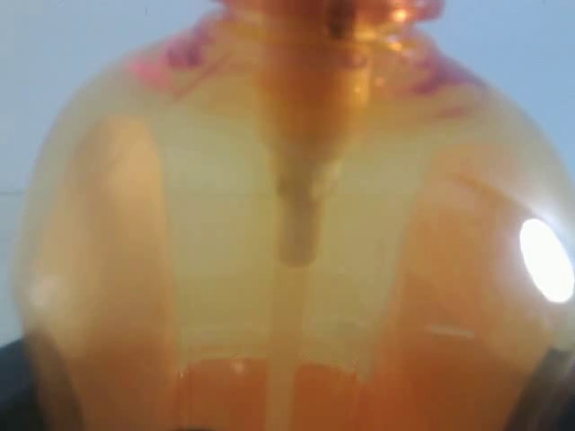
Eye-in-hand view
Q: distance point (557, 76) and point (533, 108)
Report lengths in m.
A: The straight-line distance between point (557, 76) and point (533, 108) is 0.037 m.
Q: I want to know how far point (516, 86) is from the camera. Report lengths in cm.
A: In camera coordinates, point (516, 86) has a depth of 45.4 cm.
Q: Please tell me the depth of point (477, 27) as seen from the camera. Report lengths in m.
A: The range from the camera to point (477, 27) is 0.414 m.
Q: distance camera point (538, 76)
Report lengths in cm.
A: The distance between the lens and point (538, 76) is 45.4 cm.
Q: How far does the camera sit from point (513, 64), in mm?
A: The estimated depth of point (513, 64) from the camera is 441 mm.
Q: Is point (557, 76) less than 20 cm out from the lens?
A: no
